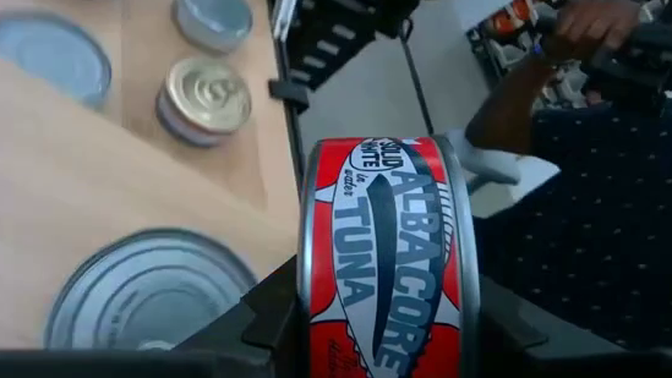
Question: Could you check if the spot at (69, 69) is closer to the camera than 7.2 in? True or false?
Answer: False.

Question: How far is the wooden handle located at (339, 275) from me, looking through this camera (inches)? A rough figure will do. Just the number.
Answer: Not visible.

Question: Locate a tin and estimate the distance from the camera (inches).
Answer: (151, 300), 6 in

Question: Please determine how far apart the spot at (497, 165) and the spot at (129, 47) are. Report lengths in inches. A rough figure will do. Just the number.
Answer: 35

